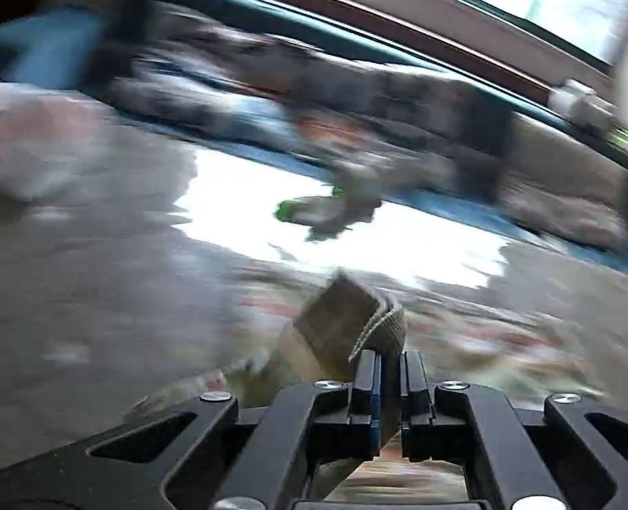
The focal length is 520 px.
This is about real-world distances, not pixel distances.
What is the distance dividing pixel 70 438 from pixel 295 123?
1459mm

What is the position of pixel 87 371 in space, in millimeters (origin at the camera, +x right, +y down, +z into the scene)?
(-137, 69, 282)

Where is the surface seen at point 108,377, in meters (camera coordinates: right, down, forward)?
(-0.124, 0.072, 0.285)

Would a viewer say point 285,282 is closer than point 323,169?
Yes

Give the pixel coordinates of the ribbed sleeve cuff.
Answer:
[349,319]

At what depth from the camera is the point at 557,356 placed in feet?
1.485

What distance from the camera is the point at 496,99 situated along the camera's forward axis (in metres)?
1.817

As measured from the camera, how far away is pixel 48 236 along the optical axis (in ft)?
1.211

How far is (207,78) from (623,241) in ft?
5.362

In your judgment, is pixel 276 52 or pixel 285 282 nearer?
pixel 285 282

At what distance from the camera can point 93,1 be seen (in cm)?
166.4

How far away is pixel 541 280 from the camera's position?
60.0 centimetres

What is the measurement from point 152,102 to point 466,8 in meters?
1.682

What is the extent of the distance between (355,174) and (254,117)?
101.6 cm

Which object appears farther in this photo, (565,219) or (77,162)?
(565,219)

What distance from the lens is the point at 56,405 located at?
0.254m

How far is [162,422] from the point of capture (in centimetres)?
8.9

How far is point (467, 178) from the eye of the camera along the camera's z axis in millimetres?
1882
